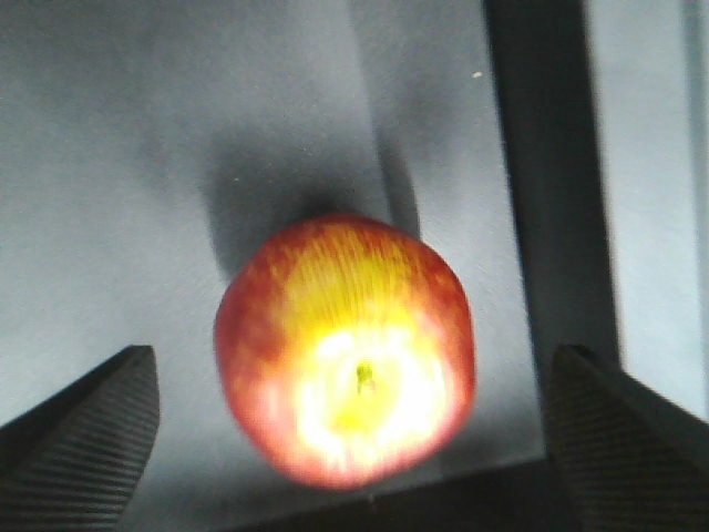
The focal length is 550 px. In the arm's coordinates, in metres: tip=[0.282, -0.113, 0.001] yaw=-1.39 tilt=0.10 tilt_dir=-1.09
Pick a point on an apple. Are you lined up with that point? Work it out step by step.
Apple: pixel (343, 327)
Where the gripper would land: (350, 346)
Gap right in the image ≈ -0.002 m
Gap up in the image ≈ 0.004 m
Image right, in the arm's axes = (cos(yaw), sin(yaw)) = (cos(-1.39), sin(-1.39)) = (0.180, -0.984)
Image up, in the arm's axes = (-sin(yaw), cos(yaw)) = (0.984, 0.180)
Move = gap right * image right + gap up * image up = -0.002 * (0.180, -0.984) + 0.004 * (0.984, 0.180) = (0.004, 0.003) m
Target = tip + move = (0.282, -0.113) + (0.004, 0.003) = (0.286, -0.110) m
Length of the move = sqrt(0.004^2 + 0.003^2) = 0.005 m
Lined up (within 0.02 m)? 0.005 < 0.02, so yes
